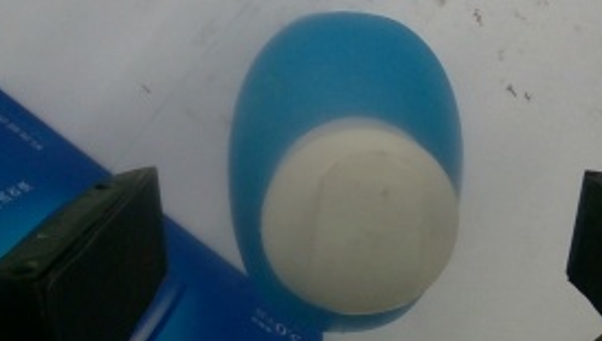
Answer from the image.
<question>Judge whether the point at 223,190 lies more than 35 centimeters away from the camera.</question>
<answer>No</answer>
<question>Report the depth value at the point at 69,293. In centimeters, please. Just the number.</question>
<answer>7</answer>
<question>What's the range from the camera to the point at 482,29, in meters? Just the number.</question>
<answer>0.25</answer>
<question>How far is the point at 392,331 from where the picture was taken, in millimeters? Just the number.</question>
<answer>301</answer>
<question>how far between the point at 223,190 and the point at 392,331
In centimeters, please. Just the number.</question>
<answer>14</answer>
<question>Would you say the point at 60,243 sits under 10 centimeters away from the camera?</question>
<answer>Yes</answer>
